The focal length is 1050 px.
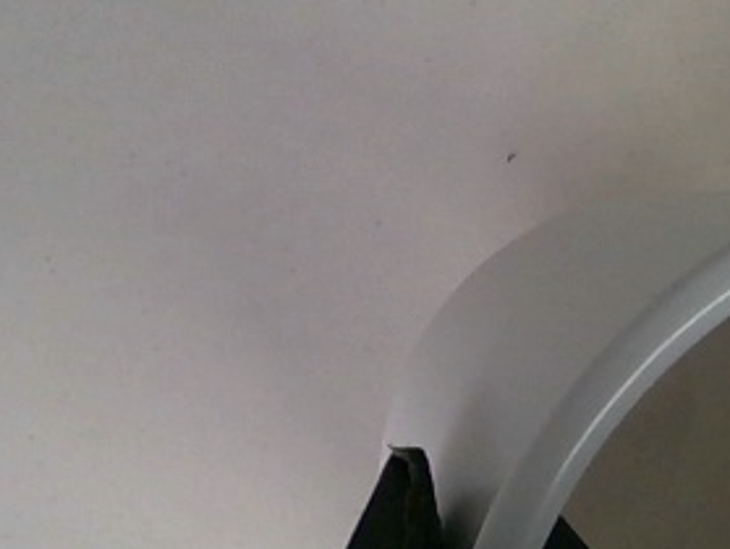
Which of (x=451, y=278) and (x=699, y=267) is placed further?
(x=451, y=278)

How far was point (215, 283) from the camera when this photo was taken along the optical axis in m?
0.196

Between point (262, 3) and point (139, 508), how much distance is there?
0.321 feet

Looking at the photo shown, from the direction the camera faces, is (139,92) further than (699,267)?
Yes

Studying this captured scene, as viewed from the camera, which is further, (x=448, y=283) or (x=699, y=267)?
(x=448, y=283)

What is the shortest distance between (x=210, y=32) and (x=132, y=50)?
0.015 meters

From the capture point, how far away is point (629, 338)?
7.3 cm

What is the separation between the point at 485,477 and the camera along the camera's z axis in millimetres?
82

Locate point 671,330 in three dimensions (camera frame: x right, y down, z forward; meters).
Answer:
(0.021, 0.004, 0.072)

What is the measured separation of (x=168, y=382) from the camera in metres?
0.196

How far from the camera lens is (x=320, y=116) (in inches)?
7.75

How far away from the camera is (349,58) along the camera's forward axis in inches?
7.76

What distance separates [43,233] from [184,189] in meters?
0.028

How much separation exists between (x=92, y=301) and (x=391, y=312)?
56mm

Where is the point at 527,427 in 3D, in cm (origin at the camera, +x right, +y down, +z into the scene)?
(1.2, 1.1, 7.8)

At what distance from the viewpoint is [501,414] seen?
0.294 ft

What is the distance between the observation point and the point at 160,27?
195 millimetres

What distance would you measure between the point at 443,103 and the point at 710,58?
53 mm

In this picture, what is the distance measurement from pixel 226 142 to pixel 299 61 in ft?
0.068

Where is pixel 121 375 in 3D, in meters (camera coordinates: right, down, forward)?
(-0.046, 0.019, 0.196)

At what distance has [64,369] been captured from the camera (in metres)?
0.195
